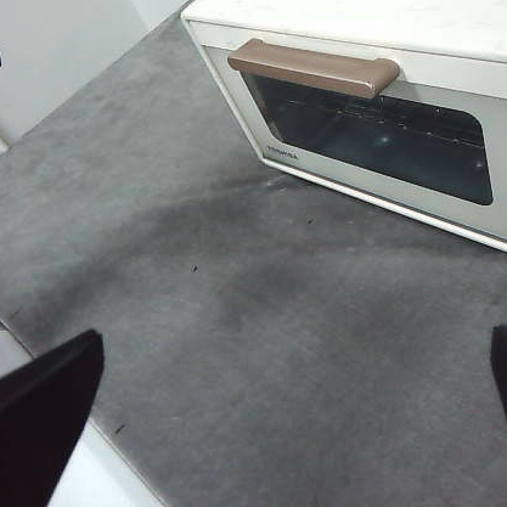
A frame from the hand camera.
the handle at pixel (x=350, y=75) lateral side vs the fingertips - Right
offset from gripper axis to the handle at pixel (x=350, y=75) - Right 3.3 cm, then up 2.9 cm
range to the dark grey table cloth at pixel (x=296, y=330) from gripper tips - 34.0 cm
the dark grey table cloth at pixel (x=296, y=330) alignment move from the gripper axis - Left 0.1 cm, then down 18.4 cm
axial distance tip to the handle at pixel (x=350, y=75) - 24.0 cm
